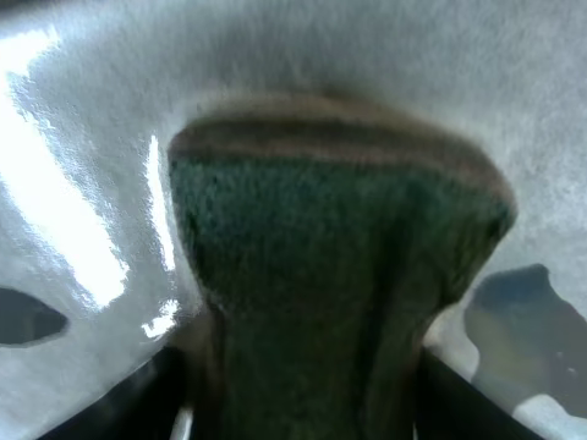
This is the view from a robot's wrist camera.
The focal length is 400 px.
Centering the tool tip on the green sponge at column 345, row 207 calls for a sideways translation of 0.9 cm to the right.
In the tool frame, the up-or-down offset from the tool line to the green sponge at column 345, row 207 is 4.5 cm up.
